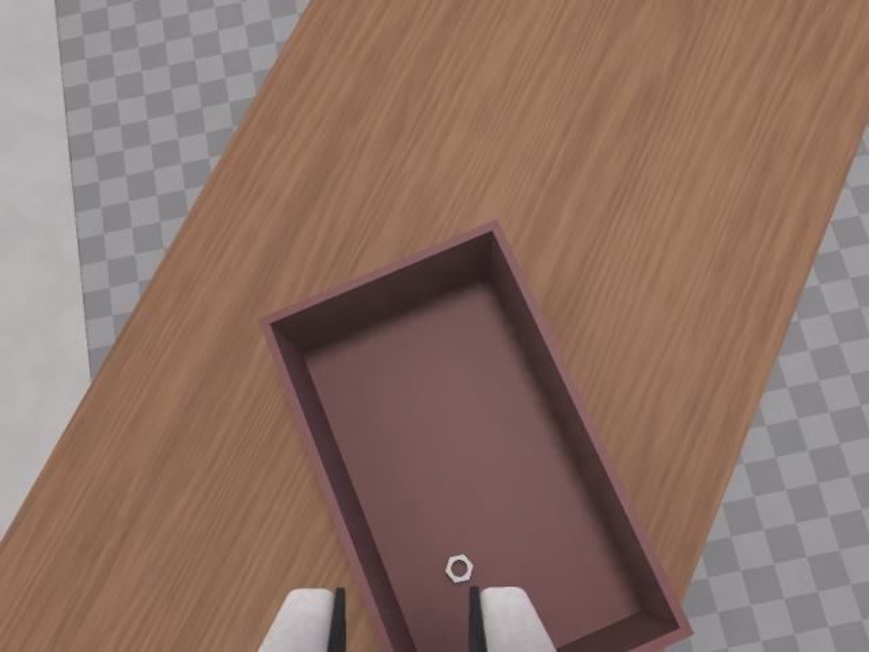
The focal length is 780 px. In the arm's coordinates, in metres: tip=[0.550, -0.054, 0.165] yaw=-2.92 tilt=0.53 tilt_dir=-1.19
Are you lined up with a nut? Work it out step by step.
Nut: at (450, 568)
Where the gripper would land: (453, 552)
Offset right in the image ≈ -0.001 m
Offset up in the image ≈ -0.006 m
Image right, in the arm's axes = (cos(yaw), sin(yaw)) = (cos(-2.92), sin(-2.92)) = (-0.976, -0.220)
Image up, in the arm's axes = (-sin(yaw), cos(yaw)) = (0.220, -0.976)
Move = offset right × image right + offset up × image up = -0.001 × (-0.976, -0.220) + (-0.006) × (0.220, -0.976) = (0.000, 0.006) m
Goal = tip + move = (0.550, -0.054) + (0.000, 0.006) = (0.550, -0.048) m
Length of the move = √(0.000² + 0.006²) = 0.006 m
Lined up (within 0.02 m)? 0.006 < 0.02, so yes
